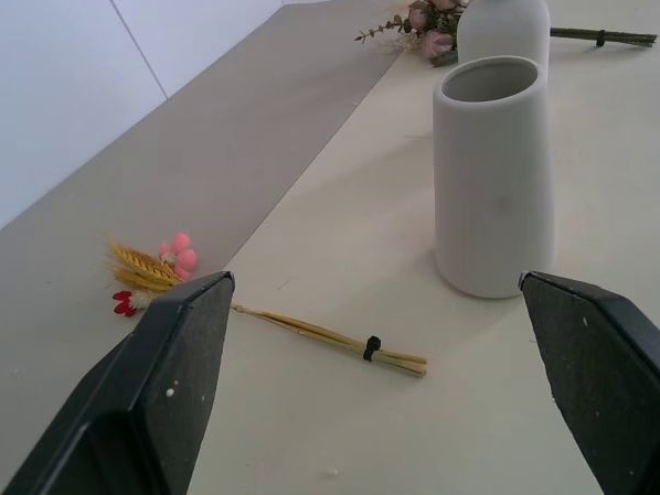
viewer distance to the spot at pixel (318, 148) (mm): 507
depth of the slim bouquet at (257, 310) (mm): 350
the spot at pixel (461, 314) camera depth (mm): 291
the spot at pixel (136, 121) z distance from camera (mm): 725
the spot at pixel (279, 232) range from camera (mm): 416
the slim bouquet at (257, 310) to the spot at pixel (136, 121) straight line (mm): 527
the spot at pixel (318, 148) ↔ the spot at pixel (279, 232) distance (mm): 140
farther target (the spot at pixel (306, 363), the spot at pixel (346, 108)): spot at pixel (346, 108)
